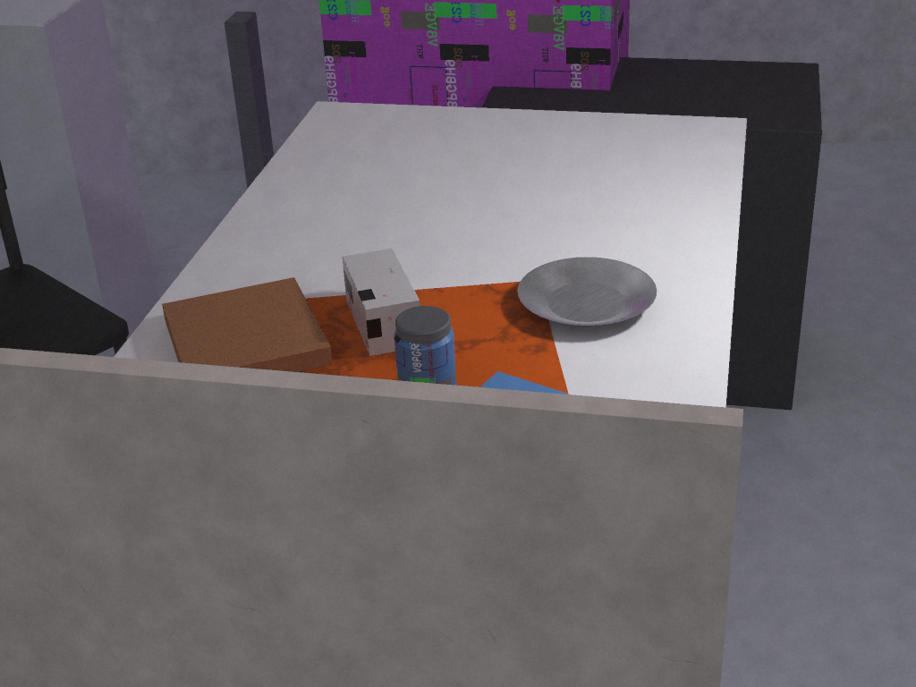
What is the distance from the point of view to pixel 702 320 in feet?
5.308

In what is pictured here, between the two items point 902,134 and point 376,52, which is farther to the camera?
point 902,134

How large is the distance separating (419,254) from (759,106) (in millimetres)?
1275

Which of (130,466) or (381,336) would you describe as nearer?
(130,466)

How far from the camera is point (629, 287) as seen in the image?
1675mm

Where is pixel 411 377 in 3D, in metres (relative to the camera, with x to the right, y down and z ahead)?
(-0.052, 0.038, 1.463)

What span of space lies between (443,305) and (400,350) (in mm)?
233

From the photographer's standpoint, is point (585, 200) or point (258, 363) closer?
point (258, 363)

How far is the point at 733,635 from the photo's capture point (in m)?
2.439

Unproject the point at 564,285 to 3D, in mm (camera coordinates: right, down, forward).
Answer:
(136, -74, 1696)

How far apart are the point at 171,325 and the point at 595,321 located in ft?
1.696

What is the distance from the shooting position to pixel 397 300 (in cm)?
155.9

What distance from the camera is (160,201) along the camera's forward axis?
13.579ft

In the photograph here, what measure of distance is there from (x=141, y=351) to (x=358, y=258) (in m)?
0.288

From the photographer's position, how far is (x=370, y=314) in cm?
155.0

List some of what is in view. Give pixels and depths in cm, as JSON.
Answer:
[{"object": "box", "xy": [249, 329], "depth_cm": 159.4}]

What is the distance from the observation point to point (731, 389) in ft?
9.969

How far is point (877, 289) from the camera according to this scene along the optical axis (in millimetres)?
3487
